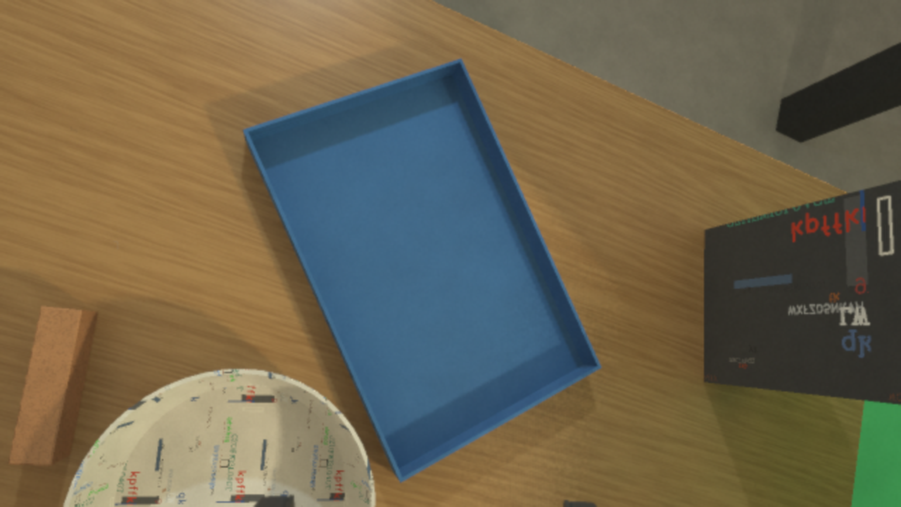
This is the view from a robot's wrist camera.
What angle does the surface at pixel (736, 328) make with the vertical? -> 0°
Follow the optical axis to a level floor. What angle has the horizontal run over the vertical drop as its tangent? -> 18°
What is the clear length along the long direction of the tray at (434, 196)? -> 21.6 cm
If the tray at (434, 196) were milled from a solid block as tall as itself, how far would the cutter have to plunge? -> 1.9 cm
